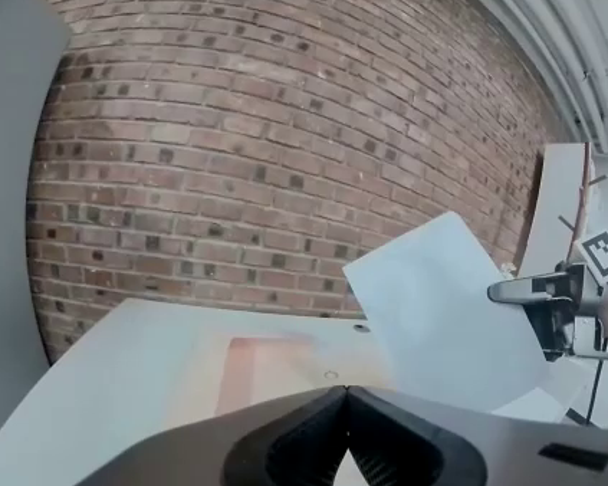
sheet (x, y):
(446, 315)
